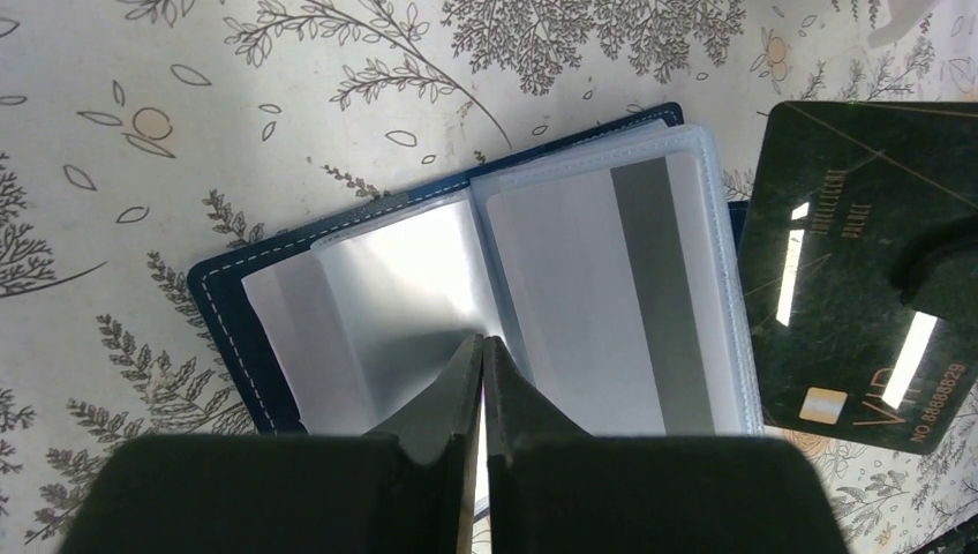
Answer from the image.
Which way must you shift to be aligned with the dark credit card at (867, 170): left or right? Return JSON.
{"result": "right"}

